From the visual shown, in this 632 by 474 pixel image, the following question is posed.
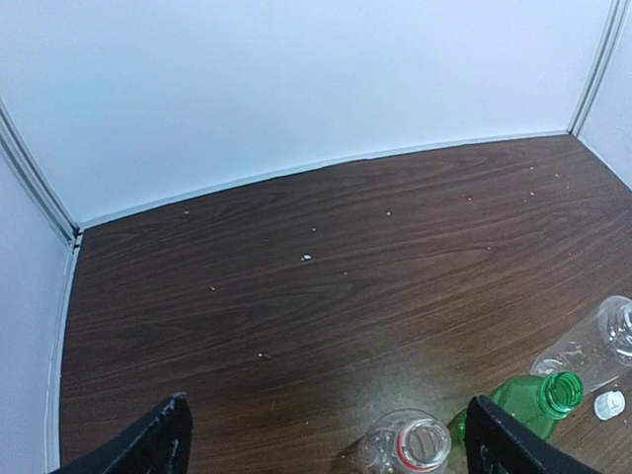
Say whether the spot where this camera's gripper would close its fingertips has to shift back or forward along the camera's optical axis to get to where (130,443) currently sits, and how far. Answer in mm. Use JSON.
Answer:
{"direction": "back", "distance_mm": 32}

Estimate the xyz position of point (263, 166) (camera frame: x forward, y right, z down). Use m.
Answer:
(0.540, -0.103, -0.136)

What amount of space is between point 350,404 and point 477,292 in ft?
0.69

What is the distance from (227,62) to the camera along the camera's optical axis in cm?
39.4

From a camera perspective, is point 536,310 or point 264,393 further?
point 536,310

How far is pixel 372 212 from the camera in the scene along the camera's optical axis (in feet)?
1.56

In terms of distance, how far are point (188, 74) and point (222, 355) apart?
1.207 feet

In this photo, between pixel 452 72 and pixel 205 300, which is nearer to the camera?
pixel 205 300

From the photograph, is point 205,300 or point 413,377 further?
point 205,300

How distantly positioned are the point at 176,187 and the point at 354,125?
31.6 cm

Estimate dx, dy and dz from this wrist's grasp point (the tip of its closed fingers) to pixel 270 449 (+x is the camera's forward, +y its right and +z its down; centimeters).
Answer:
(18.7, -5.4, 14.5)

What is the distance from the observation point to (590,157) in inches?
23.32

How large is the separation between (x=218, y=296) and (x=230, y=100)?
0.912ft

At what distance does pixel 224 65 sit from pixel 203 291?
12.05 inches

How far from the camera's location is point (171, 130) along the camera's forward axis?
44.1cm

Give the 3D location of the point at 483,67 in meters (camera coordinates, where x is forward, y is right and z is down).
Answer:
(0.501, 0.292, -0.329)

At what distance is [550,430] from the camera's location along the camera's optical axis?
0.18 m

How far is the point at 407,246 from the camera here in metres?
0.44

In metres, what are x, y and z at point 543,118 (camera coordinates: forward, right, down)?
(0.632, 0.522, -0.308)

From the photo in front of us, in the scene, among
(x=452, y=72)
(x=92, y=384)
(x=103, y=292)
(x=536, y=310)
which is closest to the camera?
(x=92, y=384)

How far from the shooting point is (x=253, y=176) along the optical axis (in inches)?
21.19

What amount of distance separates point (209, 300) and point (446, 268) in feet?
1.00

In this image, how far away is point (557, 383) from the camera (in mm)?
165

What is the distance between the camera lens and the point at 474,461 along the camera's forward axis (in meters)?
0.08

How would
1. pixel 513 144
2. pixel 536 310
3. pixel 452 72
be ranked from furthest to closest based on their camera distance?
pixel 513 144, pixel 452 72, pixel 536 310

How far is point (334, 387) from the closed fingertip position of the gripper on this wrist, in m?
0.25

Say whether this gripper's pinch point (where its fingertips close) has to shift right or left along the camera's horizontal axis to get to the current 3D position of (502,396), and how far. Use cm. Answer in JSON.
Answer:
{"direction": "right", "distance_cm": 13.3}
